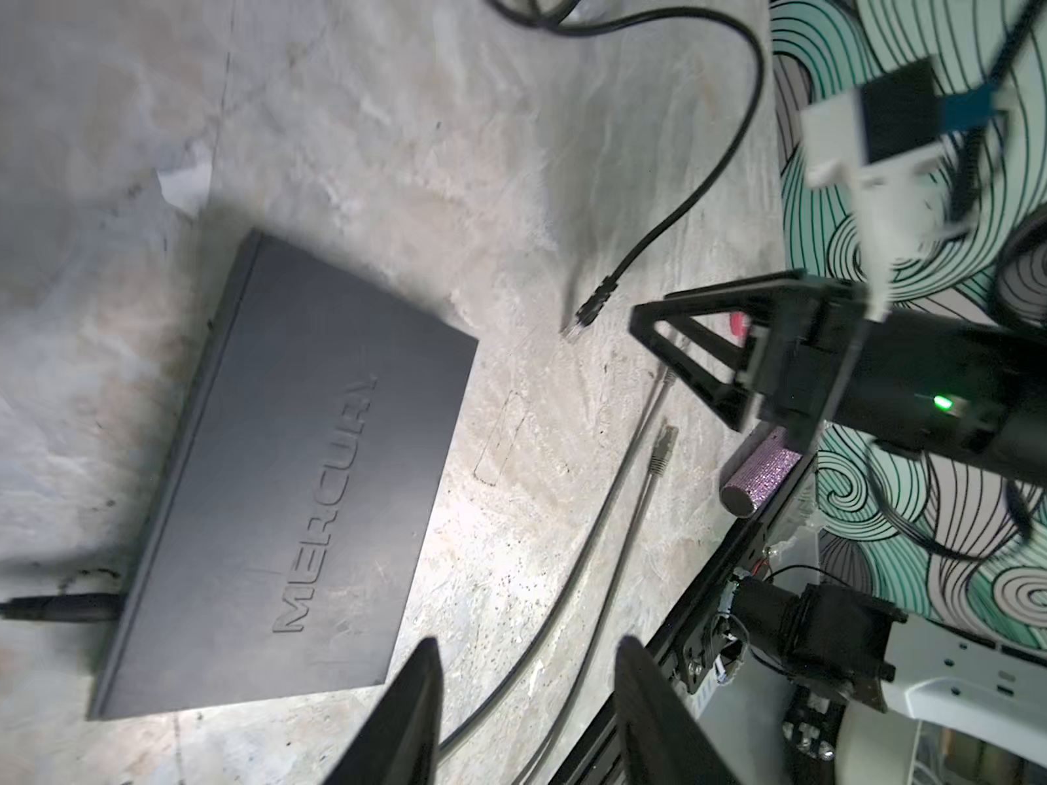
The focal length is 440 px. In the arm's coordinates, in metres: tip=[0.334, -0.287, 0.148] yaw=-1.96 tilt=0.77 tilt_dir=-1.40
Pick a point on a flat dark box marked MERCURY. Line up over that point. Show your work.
Flat dark box marked MERCURY: at (311, 470)
Where the gripper would land: (341, 513)
Error right in the image ≈ -0.011 m
Error up in the image ≈ 0.019 m
Image right, in the arm's axes = (cos(yaw), sin(yaw)) = (cos(-1.96), sin(-1.96)) = (-0.379, -0.925)
Image up, in the arm's axes = (-sin(yaw), cos(yaw)) = (0.925, -0.379)
Move = error right × image right + error up × image up = -0.011 × (-0.379, -0.925) + 0.019 × (0.925, -0.379) = (0.022, 0.003) m
Target = tip + move = (0.334, -0.287) + (0.022, 0.003) = (0.356, -0.284) m
Distance to move = √(0.022² + 0.003²) = 0.022 m
Already lined up (within 0.02 m)? 0.022 ≥ 0.02, so no
